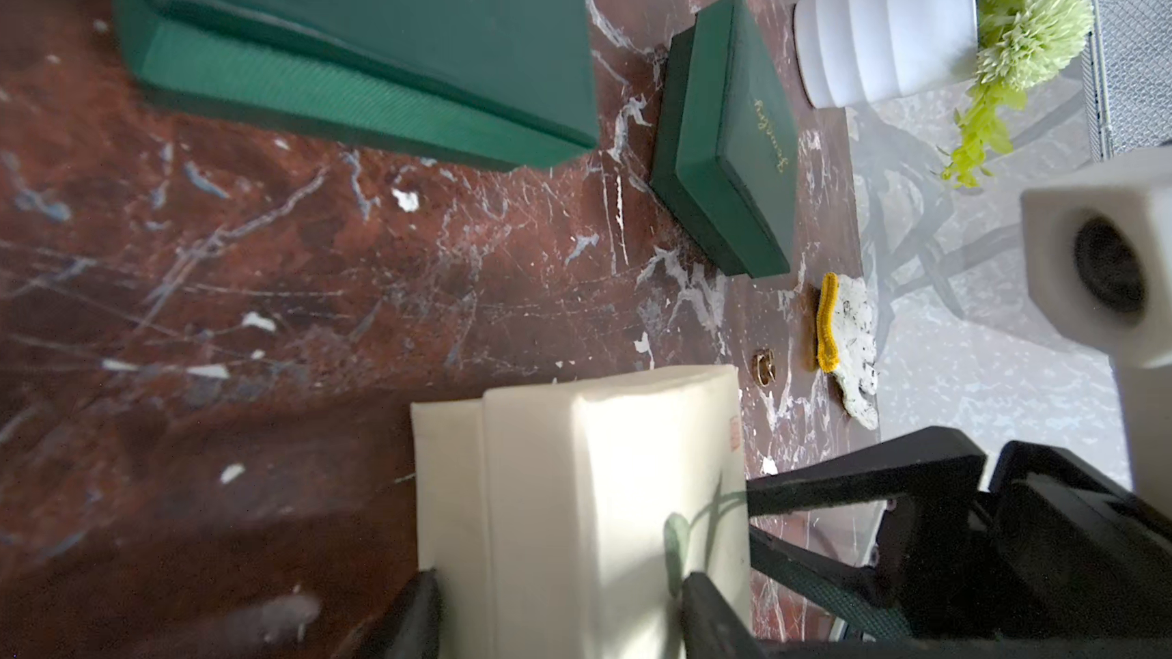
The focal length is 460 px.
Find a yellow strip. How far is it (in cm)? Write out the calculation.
Location: (830, 360)
Edges: (826, 274), (828, 371)
Size in pixels = sqrt((828 - 826)^2 + (371 - 274)^2) = 97 px
True size ≈ 7.7 cm
Depth = focal length * true size / size in pixels = 460 * 7.7 / 97 = 36.5 cm
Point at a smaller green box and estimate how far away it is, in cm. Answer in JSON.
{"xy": [726, 138], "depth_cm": 17.3}
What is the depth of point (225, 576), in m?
0.080
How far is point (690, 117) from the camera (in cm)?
18.5
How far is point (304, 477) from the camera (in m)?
0.090
